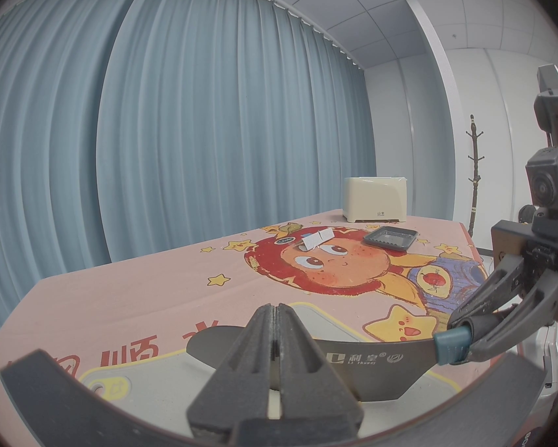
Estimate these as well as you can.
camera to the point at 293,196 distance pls Approx. 1379 millimeters.
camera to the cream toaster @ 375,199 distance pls Approx. 550 millimeters.
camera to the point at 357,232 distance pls Approx. 476 millimeters.
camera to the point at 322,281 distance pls Approx. 244 millimeters.
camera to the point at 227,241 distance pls Approx. 448 millimeters.
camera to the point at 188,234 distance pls Approx. 868 millimeters.
